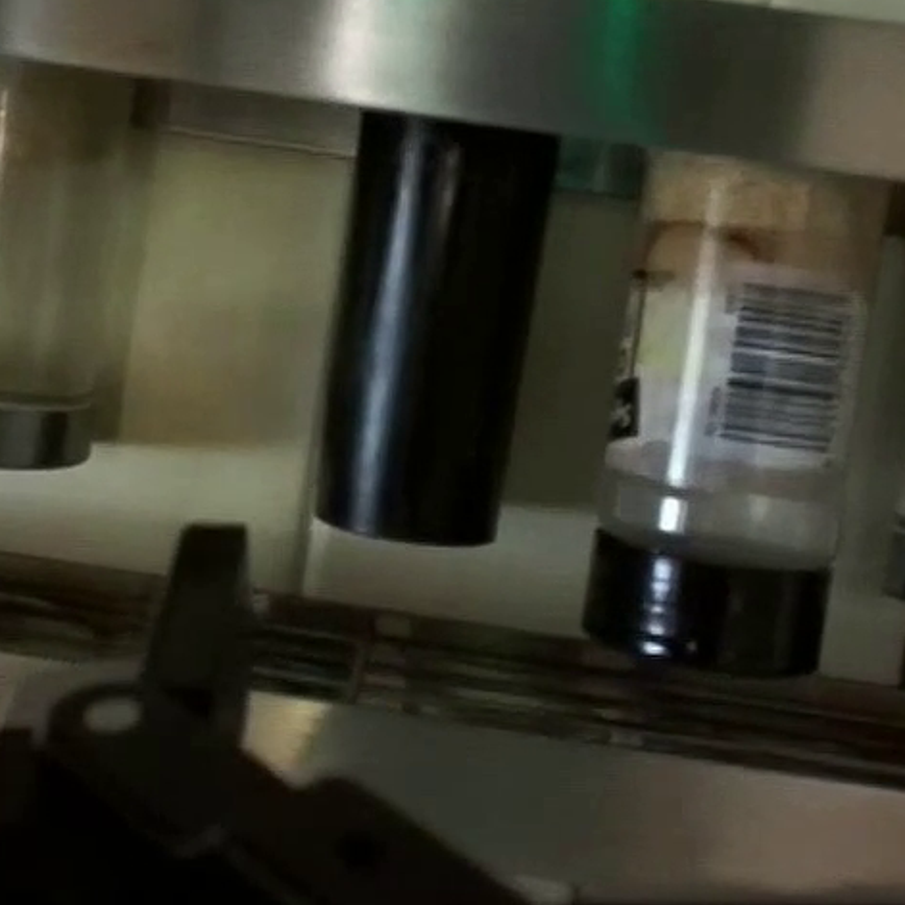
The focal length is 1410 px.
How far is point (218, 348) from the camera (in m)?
0.325
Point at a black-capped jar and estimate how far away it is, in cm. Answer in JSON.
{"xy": [738, 383], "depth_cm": 24.6}
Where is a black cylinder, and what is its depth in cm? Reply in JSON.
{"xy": [440, 329], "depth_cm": 27.2}
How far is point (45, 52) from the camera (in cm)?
23.5
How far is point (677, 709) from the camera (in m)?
0.287
